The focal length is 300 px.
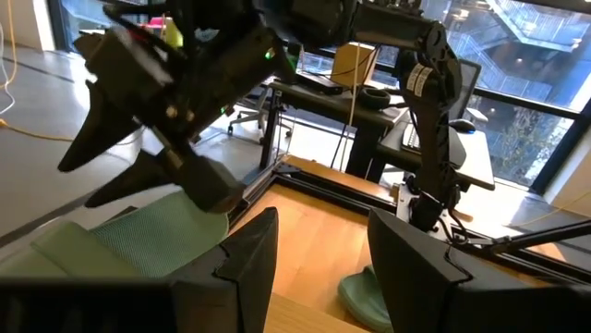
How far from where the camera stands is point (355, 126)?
0.98m

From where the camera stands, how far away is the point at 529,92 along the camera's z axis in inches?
111.22

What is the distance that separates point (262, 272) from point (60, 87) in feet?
13.02

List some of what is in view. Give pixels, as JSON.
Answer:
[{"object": "slide", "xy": [138, 241]}]

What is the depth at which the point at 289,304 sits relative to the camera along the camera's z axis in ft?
0.93

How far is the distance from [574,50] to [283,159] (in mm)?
3157

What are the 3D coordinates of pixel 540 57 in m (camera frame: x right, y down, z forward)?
(2.198, -1.018, 2.682)

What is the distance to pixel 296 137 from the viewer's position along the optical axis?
9.767 ft

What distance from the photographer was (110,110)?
9.92 inches

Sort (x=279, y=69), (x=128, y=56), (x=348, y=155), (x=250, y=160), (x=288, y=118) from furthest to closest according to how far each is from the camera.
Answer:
(x=288, y=118) > (x=250, y=160) > (x=348, y=155) > (x=279, y=69) > (x=128, y=56)

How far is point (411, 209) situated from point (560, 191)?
3.20 meters

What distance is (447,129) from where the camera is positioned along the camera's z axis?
0.52 m

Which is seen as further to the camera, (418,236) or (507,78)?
(507,78)

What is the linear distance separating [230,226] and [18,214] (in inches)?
64.64

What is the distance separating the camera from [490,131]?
10.083 feet

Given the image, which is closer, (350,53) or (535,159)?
(350,53)

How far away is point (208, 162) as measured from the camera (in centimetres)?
23.3

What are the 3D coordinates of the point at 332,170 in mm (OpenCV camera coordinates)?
(99, 1, 856)
